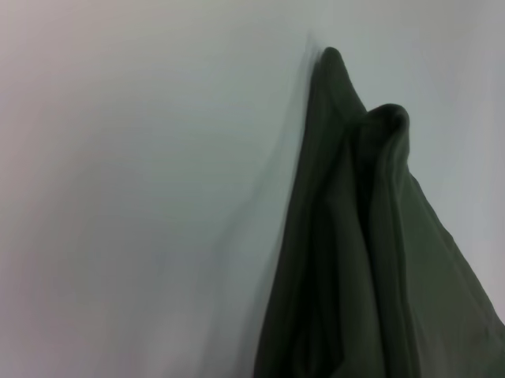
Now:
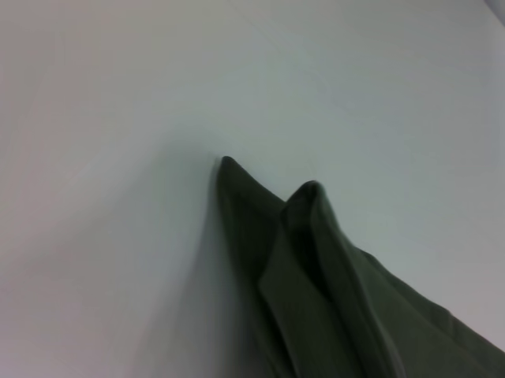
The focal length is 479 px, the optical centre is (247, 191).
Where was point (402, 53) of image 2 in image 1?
out of view
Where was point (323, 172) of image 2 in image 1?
out of view
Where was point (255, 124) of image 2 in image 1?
out of view
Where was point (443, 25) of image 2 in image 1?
out of view
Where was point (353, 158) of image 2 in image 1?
out of view
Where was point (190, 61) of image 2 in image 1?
out of view
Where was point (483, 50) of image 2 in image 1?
out of view
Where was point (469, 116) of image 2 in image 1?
out of view
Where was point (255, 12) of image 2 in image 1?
out of view
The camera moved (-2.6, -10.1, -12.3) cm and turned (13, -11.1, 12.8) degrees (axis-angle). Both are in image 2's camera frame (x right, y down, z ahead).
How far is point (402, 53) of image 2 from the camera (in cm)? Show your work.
Match in image 1: out of view, so can't triangulate
Estimated depth ≈ 54.7 cm
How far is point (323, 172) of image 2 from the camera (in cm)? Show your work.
Match in image 1: out of view, so can't triangulate
Estimated depth ≈ 36.9 cm
